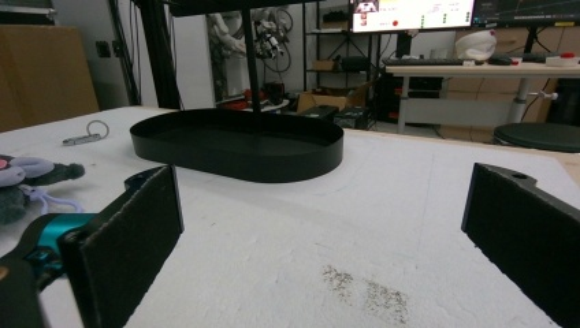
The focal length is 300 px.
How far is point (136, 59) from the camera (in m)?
1.516
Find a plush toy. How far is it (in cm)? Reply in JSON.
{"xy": [25, 171], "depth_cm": 24.1}
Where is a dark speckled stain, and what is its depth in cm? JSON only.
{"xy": [380, 301], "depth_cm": 16.2}
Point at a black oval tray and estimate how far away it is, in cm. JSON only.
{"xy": [259, 146], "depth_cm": 39.8}
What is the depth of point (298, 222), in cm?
23.5
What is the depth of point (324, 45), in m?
3.352
